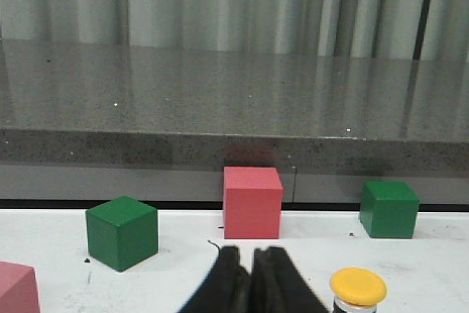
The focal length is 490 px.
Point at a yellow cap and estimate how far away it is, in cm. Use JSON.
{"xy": [359, 287], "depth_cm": 32.6}
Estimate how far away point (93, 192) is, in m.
0.570
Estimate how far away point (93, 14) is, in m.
1.037
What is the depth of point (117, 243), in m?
0.444
